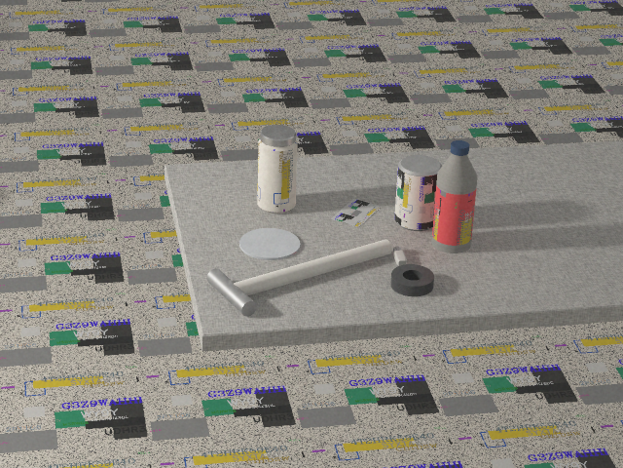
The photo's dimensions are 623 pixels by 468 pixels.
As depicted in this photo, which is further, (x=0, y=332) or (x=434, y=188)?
(x=0, y=332)

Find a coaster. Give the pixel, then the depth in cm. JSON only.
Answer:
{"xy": [270, 244], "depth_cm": 256.3}

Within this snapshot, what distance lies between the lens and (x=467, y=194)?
2.515 m

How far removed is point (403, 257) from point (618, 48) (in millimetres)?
3145

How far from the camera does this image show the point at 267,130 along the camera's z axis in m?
2.621

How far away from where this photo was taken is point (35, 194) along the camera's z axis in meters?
4.370

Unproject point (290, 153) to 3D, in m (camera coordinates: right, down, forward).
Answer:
(-0.035, -0.134, 2.609)

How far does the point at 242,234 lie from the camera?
2596mm

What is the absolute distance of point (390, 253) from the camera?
2545 mm

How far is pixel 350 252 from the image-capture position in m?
2.507

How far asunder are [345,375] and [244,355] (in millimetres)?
248

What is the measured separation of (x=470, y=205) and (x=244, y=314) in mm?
428

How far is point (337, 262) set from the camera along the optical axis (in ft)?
8.166

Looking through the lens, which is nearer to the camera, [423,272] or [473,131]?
[423,272]

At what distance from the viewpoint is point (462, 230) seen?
2.547 metres

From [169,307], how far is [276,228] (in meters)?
1.317

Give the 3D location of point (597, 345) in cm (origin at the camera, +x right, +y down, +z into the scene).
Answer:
(69.5, 27.1, 379.2)

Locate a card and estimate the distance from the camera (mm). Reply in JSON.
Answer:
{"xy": [355, 213], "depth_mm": 2673}
